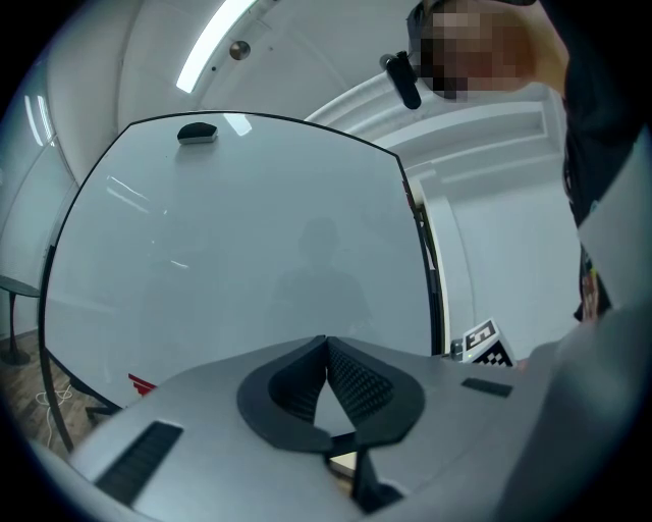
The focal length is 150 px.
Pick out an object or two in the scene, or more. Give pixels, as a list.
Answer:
- dark eraser (198, 133)

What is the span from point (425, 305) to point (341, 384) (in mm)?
394

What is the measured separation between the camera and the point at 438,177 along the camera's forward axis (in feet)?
2.283

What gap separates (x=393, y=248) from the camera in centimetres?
38.5

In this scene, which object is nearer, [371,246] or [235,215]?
[235,215]

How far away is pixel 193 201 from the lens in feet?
0.860

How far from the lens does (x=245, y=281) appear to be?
10.17 inches

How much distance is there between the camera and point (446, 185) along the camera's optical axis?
0.672 meters

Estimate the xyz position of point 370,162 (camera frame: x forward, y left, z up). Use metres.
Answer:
(0.472, -0.159, 0.340)

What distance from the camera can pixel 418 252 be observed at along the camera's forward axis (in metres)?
0.414

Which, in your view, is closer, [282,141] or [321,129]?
[282,141]

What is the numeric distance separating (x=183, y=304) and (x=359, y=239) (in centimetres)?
38.5

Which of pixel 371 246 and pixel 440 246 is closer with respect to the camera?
pixel 371 246

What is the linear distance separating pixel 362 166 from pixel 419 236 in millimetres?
288

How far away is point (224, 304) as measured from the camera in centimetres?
23.7

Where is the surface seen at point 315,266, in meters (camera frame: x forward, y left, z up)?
(0.307, 0.019, -0.013)

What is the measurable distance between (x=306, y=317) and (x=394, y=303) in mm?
211

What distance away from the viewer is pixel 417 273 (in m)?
0.388
